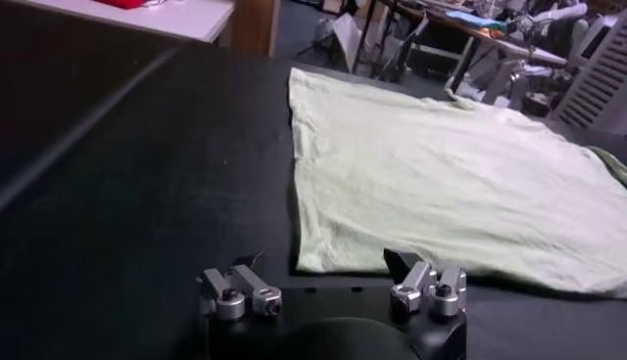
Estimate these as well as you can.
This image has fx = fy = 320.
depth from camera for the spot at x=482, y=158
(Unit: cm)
47.0
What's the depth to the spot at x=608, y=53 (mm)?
1285
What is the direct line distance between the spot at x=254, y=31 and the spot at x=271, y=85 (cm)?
65.9
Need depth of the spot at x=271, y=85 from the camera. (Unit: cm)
50.8
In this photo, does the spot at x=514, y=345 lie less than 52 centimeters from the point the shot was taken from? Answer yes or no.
Yes.
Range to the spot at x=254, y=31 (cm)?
105.6
